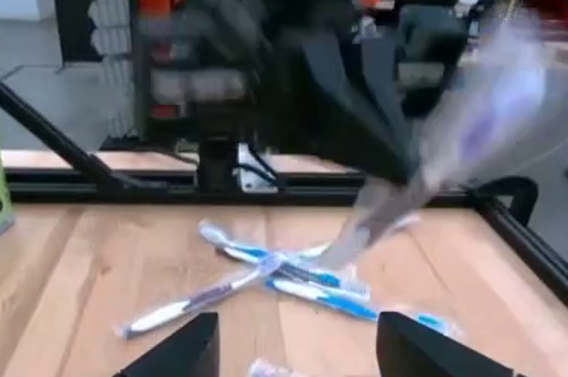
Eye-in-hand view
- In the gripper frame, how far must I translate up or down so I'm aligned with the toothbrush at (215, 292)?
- Down: 15.9 centimetres.
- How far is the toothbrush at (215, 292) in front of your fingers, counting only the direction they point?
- ~34.6 centimetres.
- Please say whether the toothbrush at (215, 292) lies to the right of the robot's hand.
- No.
